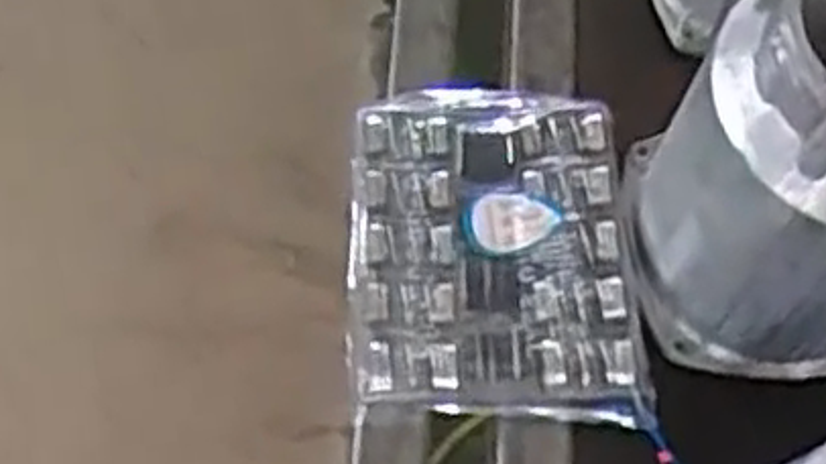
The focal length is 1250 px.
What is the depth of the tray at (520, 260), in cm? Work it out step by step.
Opposite edges: (500, 90), (500, 417)
Physical size ≈ 15.9 cm
Size in the image = 417 - 90 = 327 px
Depth = focal length * physical size / size in the image = 1250 * 15.9 / 327 = 60.8 cm
